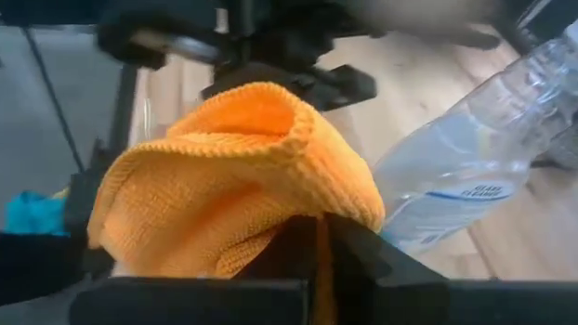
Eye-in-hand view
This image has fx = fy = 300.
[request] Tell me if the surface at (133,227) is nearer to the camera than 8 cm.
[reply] Nope
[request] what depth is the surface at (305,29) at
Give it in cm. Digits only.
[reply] 18.3
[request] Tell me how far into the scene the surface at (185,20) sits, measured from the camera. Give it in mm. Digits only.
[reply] 141
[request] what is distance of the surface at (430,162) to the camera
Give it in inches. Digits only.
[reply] 8.2
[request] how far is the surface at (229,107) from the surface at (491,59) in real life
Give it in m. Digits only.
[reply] 0.668
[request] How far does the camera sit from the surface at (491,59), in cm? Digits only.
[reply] 58.8
